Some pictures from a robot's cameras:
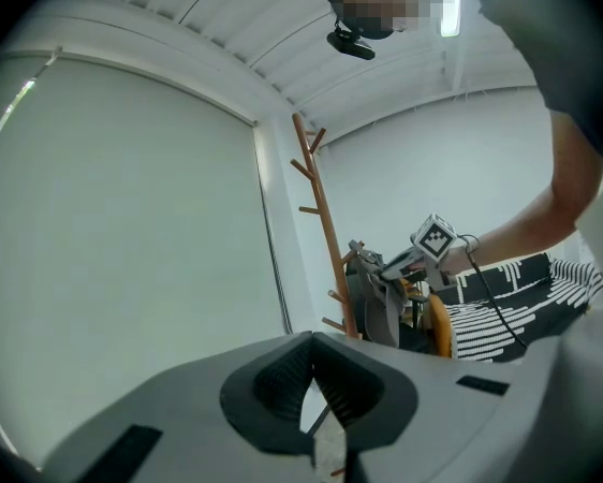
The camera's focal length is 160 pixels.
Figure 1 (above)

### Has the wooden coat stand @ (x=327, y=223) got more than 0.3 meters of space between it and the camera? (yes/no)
yes

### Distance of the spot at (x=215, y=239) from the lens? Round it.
0.9 meters

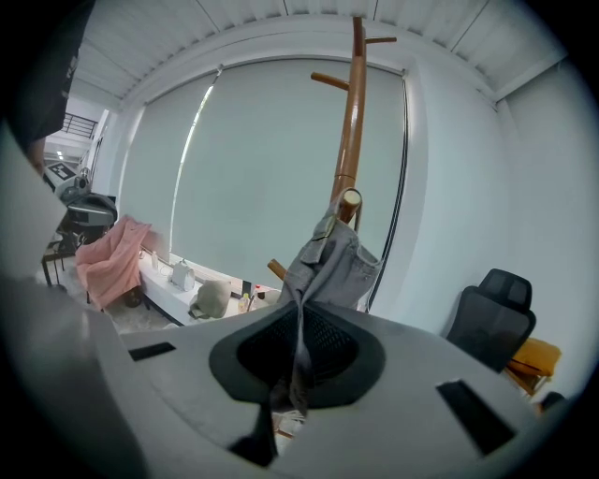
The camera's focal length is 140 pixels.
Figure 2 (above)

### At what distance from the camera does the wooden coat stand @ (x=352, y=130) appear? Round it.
0.2 meters

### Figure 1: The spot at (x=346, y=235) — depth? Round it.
2.2 meters

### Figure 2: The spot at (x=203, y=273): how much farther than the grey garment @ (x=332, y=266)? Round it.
1.1 meters

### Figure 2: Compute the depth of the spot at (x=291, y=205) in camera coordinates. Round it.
0.9 meters

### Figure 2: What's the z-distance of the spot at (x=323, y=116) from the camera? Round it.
0.9 meters

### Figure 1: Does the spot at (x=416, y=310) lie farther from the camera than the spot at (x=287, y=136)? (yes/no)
no

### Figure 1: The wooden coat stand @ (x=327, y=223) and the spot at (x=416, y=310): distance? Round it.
1.4 meters

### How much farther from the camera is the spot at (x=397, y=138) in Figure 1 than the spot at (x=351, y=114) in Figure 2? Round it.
1.7 meters

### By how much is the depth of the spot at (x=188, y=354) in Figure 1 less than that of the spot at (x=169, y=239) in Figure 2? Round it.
0.5 meters

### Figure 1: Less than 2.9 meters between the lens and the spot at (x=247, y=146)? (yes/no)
yes

